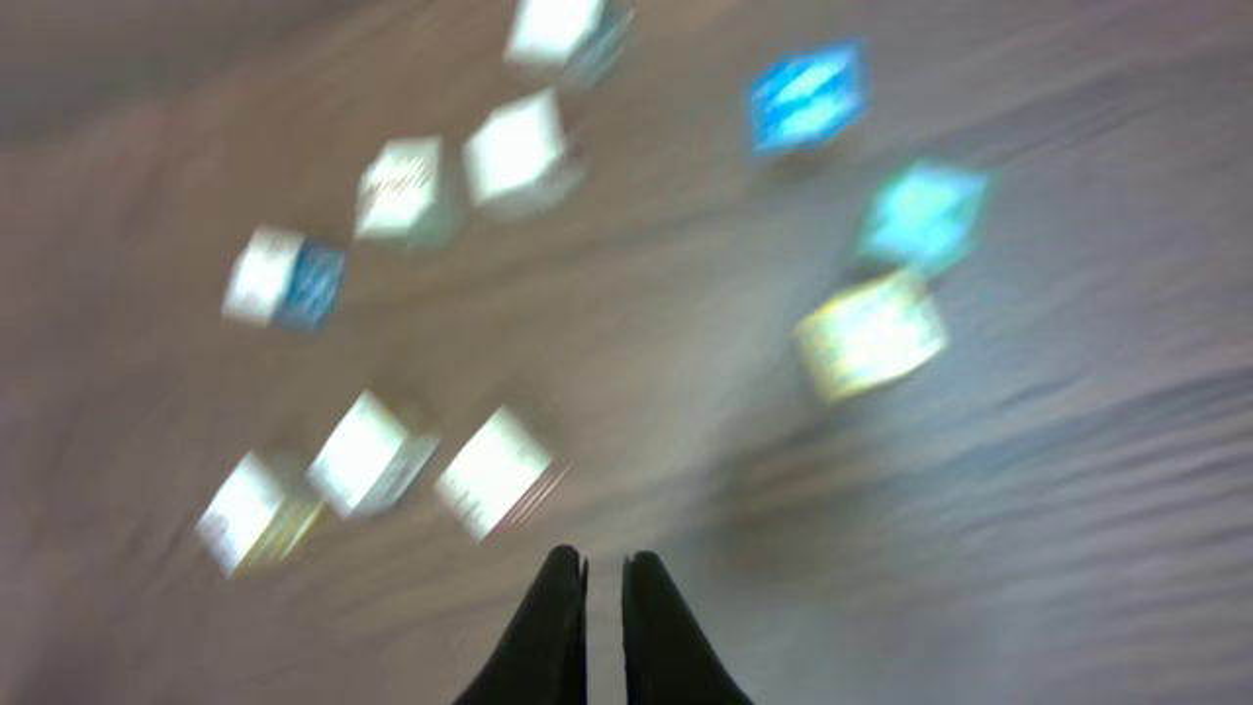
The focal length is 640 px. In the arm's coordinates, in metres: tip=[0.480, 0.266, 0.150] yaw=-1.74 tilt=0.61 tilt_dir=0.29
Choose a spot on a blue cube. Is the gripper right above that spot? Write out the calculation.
Blue cube: pixel (807, 96)
Spot straight below the gripper: (743, 487)
Error right in the image ≈ 0.028 m
Error up in the image ≈ 0.138 m
Image right, in the arm's axes = (cos(yaw), sin(yaw)) = (cos(-1.74), sin(-1.74)) = (-0.168, -0.986)
Image up, in the arm's axes = (-sin(yaw), cos(yaw)) = (0.986, -0.168)
Move = error right × image right + error up × image up = 0.028 × (-0.168, -0.986) + 0.138 × (0.986, -0.168) = (0.131, -0.051) m
Goal = tip + move = (0.480, 0.266) + (0.131, -0.051) = (0.611, 0.215) m
Distance to move = √(0.131² + (-0.051)²) = 0.141 m
Lined up (within 0.02 m)? 0.141 ≥ 0.02, so no
